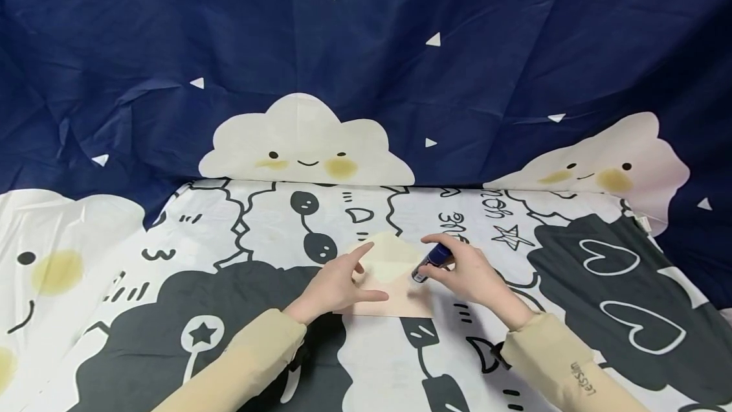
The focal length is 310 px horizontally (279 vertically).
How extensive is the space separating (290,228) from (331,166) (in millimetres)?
179

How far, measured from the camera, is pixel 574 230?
2.123 ft

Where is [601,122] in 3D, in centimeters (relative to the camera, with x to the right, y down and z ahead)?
(42.5, -16.7, 54.4)

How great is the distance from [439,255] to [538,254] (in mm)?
299

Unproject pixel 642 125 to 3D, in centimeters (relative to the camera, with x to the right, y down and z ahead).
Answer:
(54.9, -17.8, 59.9)

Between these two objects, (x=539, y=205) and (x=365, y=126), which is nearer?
(x=365, y=126)

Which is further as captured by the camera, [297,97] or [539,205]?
[539,205]

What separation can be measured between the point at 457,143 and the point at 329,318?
0.431 m

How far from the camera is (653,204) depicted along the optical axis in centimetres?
61.9

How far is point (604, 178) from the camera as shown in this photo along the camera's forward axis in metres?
0.707

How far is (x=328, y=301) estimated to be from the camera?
379mm

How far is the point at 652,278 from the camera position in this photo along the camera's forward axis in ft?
1.837

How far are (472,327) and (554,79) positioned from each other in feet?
1.552

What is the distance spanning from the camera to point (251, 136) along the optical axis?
0.627 metres

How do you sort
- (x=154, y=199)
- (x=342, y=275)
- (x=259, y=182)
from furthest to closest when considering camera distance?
(x=259, y=182) → (x=154, y=199) → (x=342, y=275)

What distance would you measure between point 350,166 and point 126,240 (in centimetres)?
47.0

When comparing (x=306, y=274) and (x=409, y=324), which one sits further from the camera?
(x=306, y=274)

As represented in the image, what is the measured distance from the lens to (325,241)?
618 mm

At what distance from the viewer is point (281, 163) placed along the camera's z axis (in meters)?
0.692

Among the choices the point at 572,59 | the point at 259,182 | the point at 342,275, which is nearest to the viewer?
the point at 342,275

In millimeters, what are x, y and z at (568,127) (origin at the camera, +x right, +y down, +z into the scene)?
(368, -159, 551)

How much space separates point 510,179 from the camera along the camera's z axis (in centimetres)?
74.0

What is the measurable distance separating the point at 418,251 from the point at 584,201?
1.456ft
